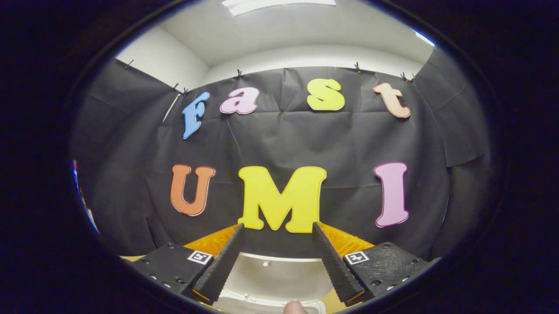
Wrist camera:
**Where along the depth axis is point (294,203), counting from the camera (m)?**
0.492m

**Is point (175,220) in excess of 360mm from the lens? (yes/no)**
yes

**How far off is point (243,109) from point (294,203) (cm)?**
58.1cm

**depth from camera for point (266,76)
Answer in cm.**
72.8cm

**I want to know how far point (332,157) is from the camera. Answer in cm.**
51.7cm

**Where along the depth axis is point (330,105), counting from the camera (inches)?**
22.9in

